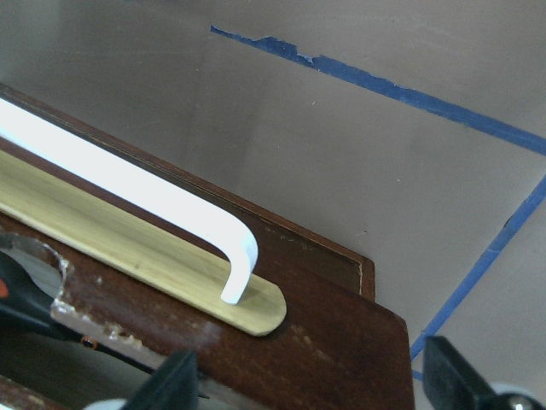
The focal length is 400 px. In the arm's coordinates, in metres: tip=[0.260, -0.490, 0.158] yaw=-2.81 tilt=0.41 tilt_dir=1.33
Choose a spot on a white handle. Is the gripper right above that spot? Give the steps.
White handle: at (82, 158)
Spot straight below the gripper: (303, 348)
Gap right in the picture ≈ -0.076 m
Gap up in the picture ≈ 0.079 m
Picture right, in the arm's axes = (cos(yaw), sin(yaw)) = (cos(-2.81), sin(-2.81)) = (-0.946, -0.326)
Picture up, in the arm's axes = (-sin(yaw), cos(yaw)) = (0.326, -0.946)
Move = gap right × picture right + gap up × picture up = -0.076 × (-0.946, -0.326) + 0.079 × (0.326, -0.946) = (0.098, -0.050) m
New position = tip + move = (0.260, -0.490) + (0.098, -0.050) = (0.358, -0.540) m
Distance to move = √(0.098² + (-0.050)²) = 0.110 m
Lined up (within 0.02 m)? 0.110 ≥ 0.02, so no
